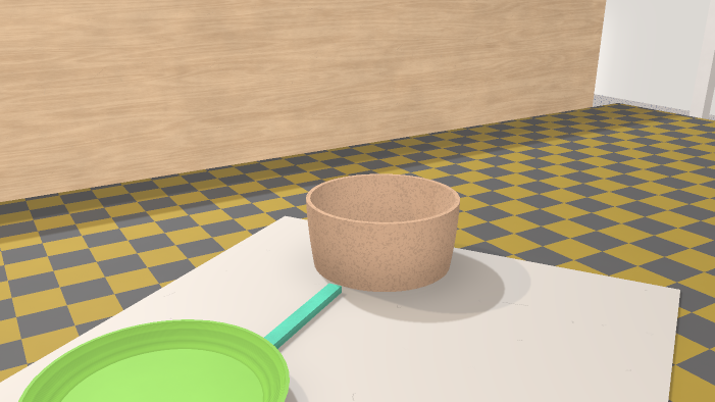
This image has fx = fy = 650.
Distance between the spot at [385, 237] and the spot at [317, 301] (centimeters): 7.4
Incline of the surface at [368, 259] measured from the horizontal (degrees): 85
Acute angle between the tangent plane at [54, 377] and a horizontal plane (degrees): 44
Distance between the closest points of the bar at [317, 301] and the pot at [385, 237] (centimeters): 1.0
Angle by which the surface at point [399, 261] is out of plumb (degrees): 6
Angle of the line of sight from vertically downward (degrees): 71
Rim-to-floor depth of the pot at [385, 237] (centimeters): 6.1
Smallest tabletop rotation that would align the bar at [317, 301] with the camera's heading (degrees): 26
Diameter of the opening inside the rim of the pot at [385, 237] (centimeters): 12.8
